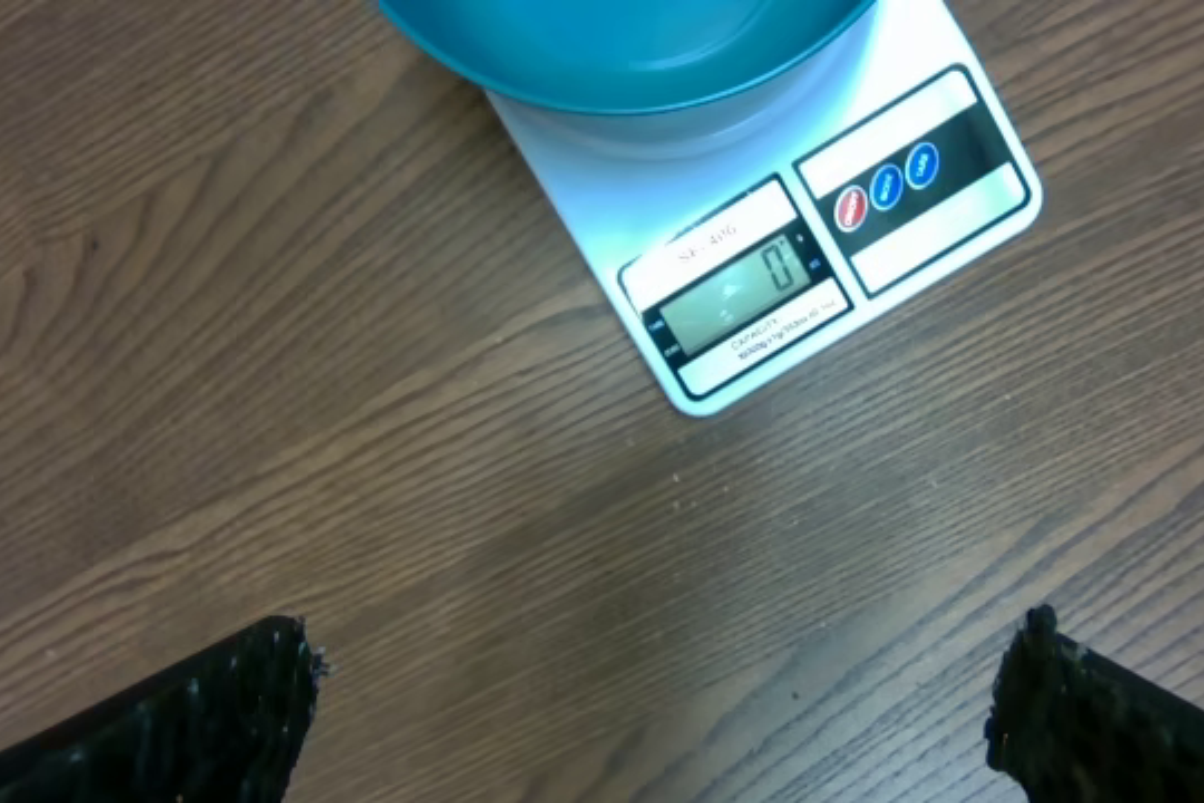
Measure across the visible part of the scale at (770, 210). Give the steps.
Real size: about 15.2 cm
Edges: (589, 263), (967, 40)
Size in the image = sqrt((967 - 589)^2 + (263 - 40)^2) = 439 px
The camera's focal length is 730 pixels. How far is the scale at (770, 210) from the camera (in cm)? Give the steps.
Distance from the camera = focal length * real size / size in the image = 730 * 15.2 / 439 = 25.3 cm
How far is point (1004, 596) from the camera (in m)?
0.275
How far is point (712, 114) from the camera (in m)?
0.248
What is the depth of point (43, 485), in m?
0.298
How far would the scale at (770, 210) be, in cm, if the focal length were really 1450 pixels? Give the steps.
Distance from the camera = focal length * real size / size in the image = 1450 * 15.2 / 439 = 50.2 cm
